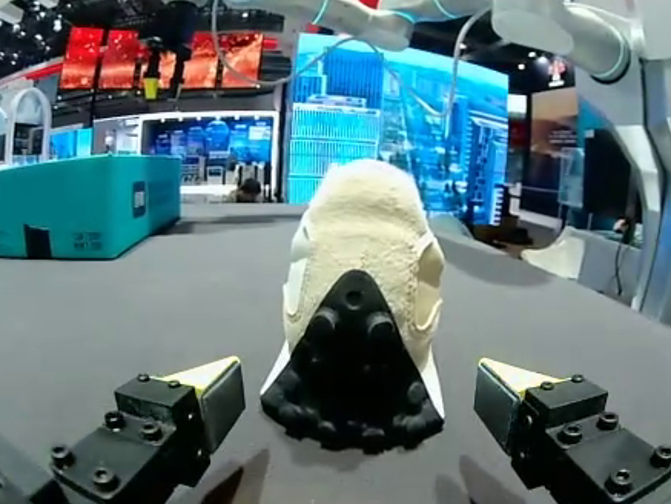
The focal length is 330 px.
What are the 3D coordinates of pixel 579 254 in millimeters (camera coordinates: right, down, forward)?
(957, 12, 1021)

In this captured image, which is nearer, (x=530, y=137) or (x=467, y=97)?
(x=467, y=97)

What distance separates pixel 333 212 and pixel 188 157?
5.778 m

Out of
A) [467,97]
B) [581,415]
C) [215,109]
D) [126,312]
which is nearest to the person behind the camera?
[581,415]

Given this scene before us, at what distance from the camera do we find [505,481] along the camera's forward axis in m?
0.099

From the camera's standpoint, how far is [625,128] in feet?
1.308

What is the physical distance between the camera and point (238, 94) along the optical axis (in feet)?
16.033

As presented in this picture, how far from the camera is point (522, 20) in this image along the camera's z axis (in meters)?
0.333

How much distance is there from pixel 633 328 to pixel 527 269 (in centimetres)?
20.2

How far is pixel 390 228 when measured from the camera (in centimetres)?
11.8

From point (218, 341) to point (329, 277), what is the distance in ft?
0.457

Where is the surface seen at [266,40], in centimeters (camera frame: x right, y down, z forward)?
(-123.9, -342.0, 443.7)

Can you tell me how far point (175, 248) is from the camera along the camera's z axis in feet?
1.484

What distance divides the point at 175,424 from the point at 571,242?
57.83 inches

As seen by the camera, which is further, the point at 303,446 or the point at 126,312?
the point at 126,312

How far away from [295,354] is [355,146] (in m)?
2.343

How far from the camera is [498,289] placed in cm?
33.0

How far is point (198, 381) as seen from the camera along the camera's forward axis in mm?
81

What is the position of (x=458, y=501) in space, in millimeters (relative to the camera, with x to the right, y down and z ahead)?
(45, 100, 94)

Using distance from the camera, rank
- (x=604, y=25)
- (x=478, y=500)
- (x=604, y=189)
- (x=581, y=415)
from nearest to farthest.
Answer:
1. (x=581, y=415)
2. (x=478, y=500)
3. (x=604, y=25)
4. (x=604, y=189)

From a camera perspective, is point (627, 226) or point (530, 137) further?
point (530, 137)

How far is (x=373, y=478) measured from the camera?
0.365 feet

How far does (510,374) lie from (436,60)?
9.463 feet
